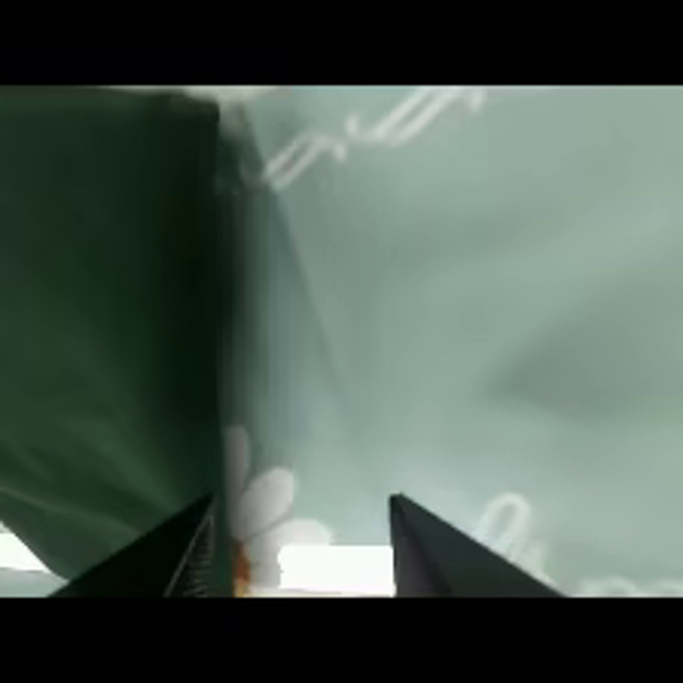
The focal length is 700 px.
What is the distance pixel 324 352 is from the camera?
189mm

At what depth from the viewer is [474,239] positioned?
15.4 centimetres

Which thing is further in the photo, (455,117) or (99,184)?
(99,184)

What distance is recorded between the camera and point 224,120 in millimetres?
179

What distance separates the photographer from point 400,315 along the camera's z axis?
0.171 metres

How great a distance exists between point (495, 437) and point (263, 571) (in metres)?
0.106

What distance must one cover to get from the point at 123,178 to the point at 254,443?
0.285ft

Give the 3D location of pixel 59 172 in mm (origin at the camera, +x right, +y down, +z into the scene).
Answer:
(-68, -60, 201)

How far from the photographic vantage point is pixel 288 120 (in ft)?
0.555

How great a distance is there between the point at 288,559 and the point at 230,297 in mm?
89

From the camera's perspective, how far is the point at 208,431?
226 mm

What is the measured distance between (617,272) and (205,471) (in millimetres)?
142

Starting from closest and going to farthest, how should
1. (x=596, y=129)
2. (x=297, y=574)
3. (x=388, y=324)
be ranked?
(x=596, y=129)
(x=388, y=324)
(x=297, y=574)

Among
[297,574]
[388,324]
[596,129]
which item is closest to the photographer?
[596,129]

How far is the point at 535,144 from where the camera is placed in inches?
5.53

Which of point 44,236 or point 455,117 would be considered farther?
point 44,236

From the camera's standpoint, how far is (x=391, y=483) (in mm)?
192

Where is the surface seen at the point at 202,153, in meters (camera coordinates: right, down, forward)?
(-0.025, -0.059, 0.183)

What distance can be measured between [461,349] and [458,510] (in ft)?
0.148

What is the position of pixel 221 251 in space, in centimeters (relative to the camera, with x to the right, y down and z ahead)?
(-2.1, -3.6, 19.7)

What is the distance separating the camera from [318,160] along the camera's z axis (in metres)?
0.168

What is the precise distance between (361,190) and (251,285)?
4.5 centimetres

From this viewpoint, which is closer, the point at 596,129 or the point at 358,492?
the point at 596,129
